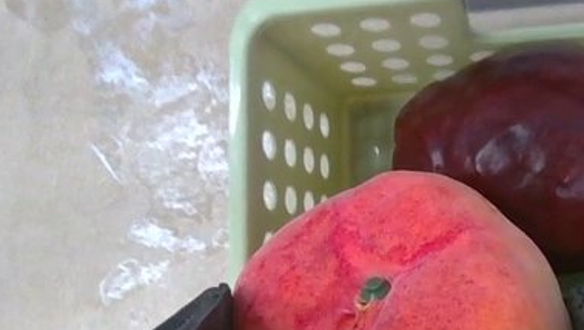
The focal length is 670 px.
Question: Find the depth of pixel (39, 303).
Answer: about 301 millimeters

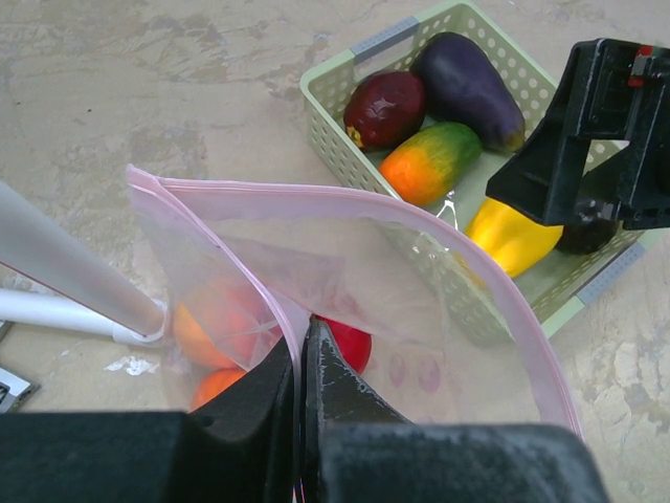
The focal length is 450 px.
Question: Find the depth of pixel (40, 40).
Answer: about 477 millimeters

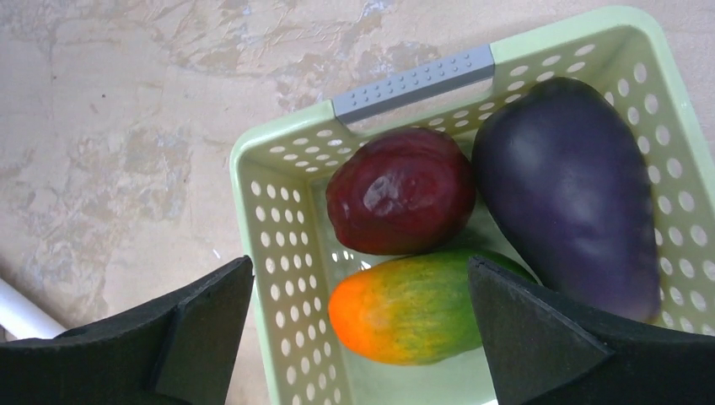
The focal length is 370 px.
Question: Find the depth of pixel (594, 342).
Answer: about 69 millimeters

